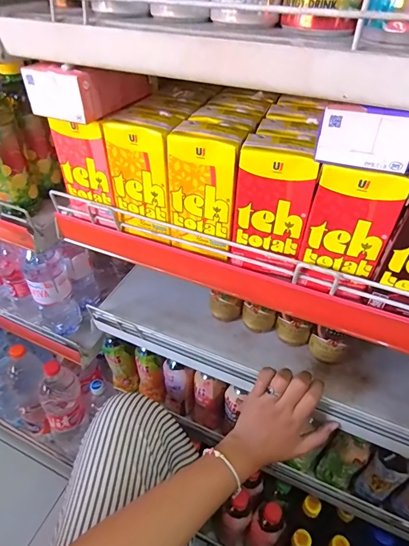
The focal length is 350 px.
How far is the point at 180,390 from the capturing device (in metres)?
0.633

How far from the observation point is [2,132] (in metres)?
0.428

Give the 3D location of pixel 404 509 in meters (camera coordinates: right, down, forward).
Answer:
(0.310, 0.366, 0.561)

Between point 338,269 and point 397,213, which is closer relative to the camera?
point 397,213

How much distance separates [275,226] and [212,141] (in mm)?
93

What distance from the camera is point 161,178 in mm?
338

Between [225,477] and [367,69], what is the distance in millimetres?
433

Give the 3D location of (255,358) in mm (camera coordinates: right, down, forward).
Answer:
(75, 123, 518)

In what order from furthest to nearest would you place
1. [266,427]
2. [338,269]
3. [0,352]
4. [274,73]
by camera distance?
[0,352] → [266,427] → [338,269] → [274,73]

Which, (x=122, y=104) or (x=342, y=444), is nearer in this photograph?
(x=122, y=104)

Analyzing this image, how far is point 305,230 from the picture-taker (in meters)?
0.310

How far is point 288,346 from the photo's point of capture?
1.779ft

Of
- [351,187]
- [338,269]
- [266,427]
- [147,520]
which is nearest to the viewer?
[351,187]

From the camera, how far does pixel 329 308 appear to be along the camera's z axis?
40.8cm

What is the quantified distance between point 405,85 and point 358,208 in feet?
0.309

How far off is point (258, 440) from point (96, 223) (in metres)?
0.334

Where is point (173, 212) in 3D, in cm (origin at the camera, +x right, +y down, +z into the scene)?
(-3.1, -6.1, 35.9)

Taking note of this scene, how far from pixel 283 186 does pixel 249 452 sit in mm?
335

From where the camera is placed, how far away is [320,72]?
224 mm

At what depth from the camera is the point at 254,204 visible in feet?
1.036

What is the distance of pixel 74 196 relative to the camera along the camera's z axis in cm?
40.4

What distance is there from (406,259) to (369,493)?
1.528 ft

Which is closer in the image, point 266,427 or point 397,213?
point 397,213
